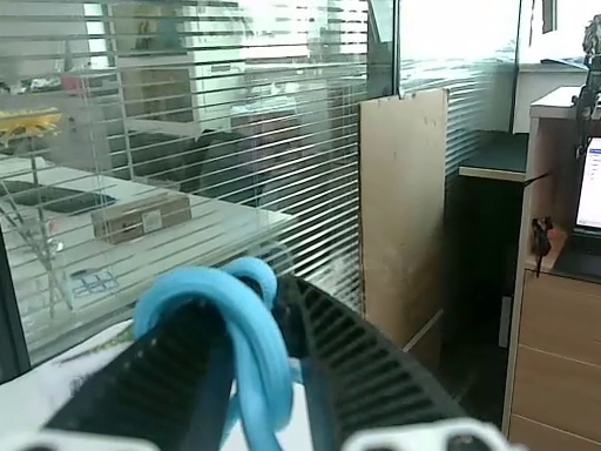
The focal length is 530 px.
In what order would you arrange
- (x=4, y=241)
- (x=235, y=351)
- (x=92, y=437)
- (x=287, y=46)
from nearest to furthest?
(x=92, y=437), (x=235, y=351), (x=4, y=241), (x=287, y=46)

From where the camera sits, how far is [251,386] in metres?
0.107

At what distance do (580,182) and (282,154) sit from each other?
0.770 metres

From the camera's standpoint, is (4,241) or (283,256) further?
(283,256)

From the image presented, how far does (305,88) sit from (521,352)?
843 millimetres

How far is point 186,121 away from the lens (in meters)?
0.875

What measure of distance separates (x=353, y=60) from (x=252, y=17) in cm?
33.1

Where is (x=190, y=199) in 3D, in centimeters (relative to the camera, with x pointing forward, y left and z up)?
(91.1, 19.0, 4.6)

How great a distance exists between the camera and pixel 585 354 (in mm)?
1249

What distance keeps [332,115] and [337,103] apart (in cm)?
3.0

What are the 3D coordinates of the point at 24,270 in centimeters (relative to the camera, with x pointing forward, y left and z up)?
(71.0, 36.9, -6.0)

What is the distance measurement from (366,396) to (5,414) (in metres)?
0.627

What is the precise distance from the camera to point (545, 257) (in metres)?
1.284

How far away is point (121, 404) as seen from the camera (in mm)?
88

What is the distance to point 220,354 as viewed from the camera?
108 millimetres

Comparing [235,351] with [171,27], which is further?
[171,27]

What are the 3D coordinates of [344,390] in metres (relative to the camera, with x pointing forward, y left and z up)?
(0.091, -0.007, -0.028)

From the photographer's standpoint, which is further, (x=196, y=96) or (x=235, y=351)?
(x=196, y=96)

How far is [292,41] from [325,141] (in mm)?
233

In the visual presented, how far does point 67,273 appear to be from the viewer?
2.513 ft

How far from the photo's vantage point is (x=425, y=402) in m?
0.088

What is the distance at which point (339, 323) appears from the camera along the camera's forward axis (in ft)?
0.359

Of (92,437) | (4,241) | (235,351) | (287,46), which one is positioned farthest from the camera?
(287,46)
